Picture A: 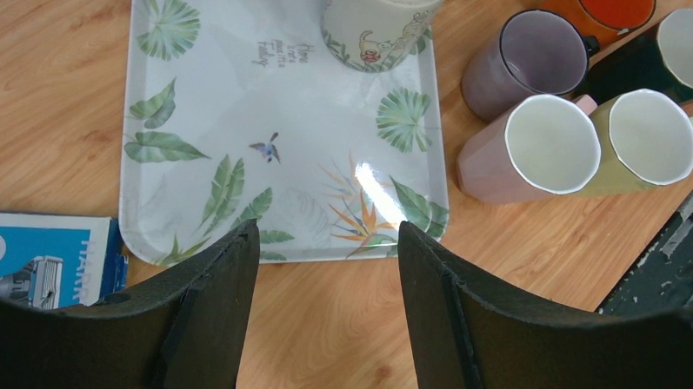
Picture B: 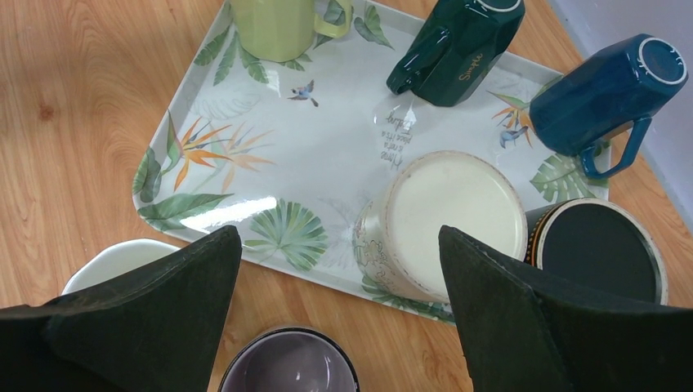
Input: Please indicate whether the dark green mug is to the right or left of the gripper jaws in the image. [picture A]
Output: right
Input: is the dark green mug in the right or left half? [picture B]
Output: right
